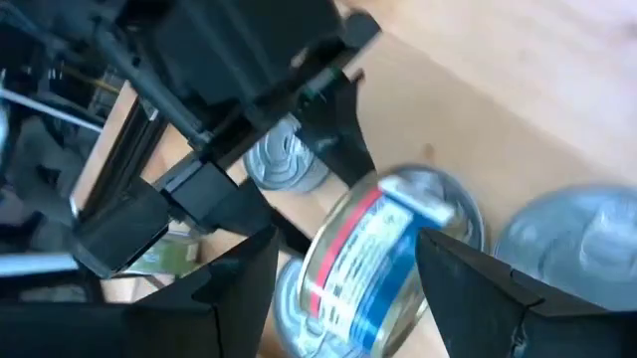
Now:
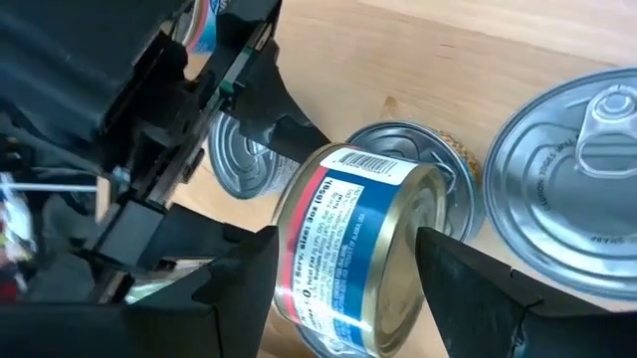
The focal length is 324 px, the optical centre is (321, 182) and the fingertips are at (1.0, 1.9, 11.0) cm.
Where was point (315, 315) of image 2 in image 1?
[336, 314]
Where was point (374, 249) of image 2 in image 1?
[409, 274]
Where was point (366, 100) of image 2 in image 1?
[406, 140]
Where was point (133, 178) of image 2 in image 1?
[213, 143]
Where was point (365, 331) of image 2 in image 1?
[378, 339]
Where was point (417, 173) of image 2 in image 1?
[455, 218]
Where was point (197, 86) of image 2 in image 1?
[297, 87]
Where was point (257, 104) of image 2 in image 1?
[329, 117]
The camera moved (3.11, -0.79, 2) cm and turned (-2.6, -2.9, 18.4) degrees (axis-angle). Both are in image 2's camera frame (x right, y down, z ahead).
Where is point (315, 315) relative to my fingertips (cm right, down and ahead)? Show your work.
In image 1: (336, 314)
Lens distortion: small
Without the rotation = (336, 314) rotated by (2.6, 2.9, -18.4) degrees = (390, 284)
Parallax in x = 390 - 315 = 75 px
Pixels from centre = 390 - 321 = 69 px
Depth = (focal length * move right - pixels from centre * move ahead) / parallax = (324 * 3.11 - 69 * 2) / 75 = (1007.64 - 138) / 75 = 869.64 / 75 = 11.6 cm
Right of the camera = (x - centre x) * depth / focal length = (315 - 321) * 11.6 / 324 = -0.2 cm
Down from the camera = (y - centre y) * depth / focal length = (315 - 182) * 11.6 / 324 = 4.8 cm
Offset = (right, down, depth) - fingertips = (-0.2, 4.8, 11.6) - (1.0, 1.9, 11.0) = (-1.2, 2.9, 0.6) cm
Is that point where the fingertips would close? no
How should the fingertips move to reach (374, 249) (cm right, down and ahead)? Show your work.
In image 1: (409, 274)
Lens distortion: small
Without the rotation = (409, 274) rotated by (2.6, 2.9, -18.4) degrees = (448, 225)
Parallax in x = 448 - 374 = 74 px
Pixels from centre = 448 - 321 = 127 px
Depth = (focal length * move right - pixels from centre * move ahead) / parallax = (324 * 3.11 - 127 * 2) / 74 = (1007.64 - 254) / 74 = 753.64 / 74 = 10.2 cm
Right of the camera = (x - centre x) * depth / focal length = (374 - 321) * 10.2 / 324 = 1.7 cm
Down from the camera = (y - centre y) * depth / focal length = (249 - 182) * 10.2 / 324 = 2.1 cm
Offset = (right, down, depth) - fingertips = (1.7, 2.1, 10.2) - (1.0, 1.9, 11.0) = (0.7, 0.2, -0.8) cm
Is that point where the fingertips would close? yes
